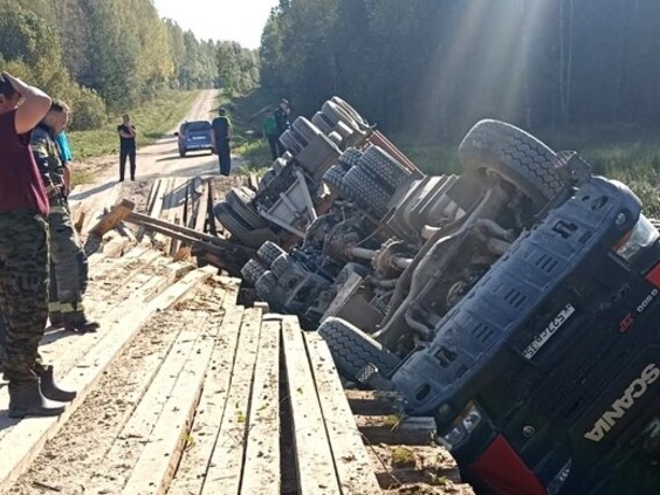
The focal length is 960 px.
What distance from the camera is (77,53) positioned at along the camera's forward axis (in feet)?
181

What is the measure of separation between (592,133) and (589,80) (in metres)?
4.55

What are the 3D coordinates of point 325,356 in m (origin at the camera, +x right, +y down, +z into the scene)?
(-0.02, 0.60, 5.29)

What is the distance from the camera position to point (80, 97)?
44.0m

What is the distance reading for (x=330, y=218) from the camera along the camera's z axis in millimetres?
9938

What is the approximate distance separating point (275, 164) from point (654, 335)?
7811mm

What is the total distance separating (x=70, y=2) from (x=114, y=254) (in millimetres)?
51251

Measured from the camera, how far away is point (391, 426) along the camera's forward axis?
454 centimetres

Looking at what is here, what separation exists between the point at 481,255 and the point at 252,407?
2.24 metres

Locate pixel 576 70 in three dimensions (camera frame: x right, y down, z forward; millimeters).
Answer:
(9331, -6692, 36180)

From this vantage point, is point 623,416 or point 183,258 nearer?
point 623,416

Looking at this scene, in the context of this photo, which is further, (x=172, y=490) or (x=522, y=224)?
(x=522, y=224)

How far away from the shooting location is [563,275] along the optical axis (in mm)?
5006

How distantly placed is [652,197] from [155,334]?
1428cm

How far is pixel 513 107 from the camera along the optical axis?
36175 millimetres

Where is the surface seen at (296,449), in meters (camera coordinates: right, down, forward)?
(-0.13, 0.80, 3.80)

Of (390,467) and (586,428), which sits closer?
(390,467)

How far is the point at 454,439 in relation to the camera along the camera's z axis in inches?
196

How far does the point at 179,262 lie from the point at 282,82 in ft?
140

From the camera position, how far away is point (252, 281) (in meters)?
10.2

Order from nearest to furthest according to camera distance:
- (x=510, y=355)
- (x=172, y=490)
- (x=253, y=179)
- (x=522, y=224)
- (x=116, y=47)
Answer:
(x=172, y=490)
(x=510, y=355)
(x=522, y=224)
(x=253, y=179)
(x=116, y=47)

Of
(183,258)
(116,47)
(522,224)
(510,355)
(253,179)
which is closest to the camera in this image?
(510,355)

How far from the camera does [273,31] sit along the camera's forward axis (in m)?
60.1
